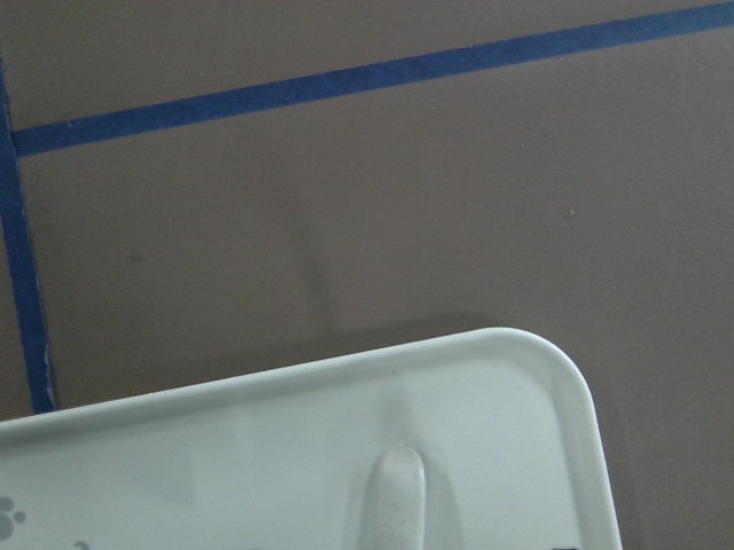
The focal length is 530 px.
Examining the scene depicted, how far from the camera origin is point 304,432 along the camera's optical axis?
7.47 inches

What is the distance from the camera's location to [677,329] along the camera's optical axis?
0.195 metres

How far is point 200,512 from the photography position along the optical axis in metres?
0.188

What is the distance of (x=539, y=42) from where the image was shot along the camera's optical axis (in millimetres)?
197

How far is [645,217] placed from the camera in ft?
0.645

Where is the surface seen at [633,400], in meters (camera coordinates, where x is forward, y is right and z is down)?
(0.194, 0.097, 0.045)

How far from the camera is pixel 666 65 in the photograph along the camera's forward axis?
0.650 feet

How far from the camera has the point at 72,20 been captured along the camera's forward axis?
193mm

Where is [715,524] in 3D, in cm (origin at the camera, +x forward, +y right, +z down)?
(19.1, 12.5, 8.9)

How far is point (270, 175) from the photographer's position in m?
0.190

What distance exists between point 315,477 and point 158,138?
134 millimetres

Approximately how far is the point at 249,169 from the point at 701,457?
0.636 feet

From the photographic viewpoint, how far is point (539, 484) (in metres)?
0.190

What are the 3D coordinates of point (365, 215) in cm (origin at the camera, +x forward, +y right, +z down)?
(19.1, -0.1, -2.2)

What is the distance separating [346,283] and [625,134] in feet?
0.383

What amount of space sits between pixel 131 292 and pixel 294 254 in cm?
6.1

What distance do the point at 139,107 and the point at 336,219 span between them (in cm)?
8.3

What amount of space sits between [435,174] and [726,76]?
11.5 cm
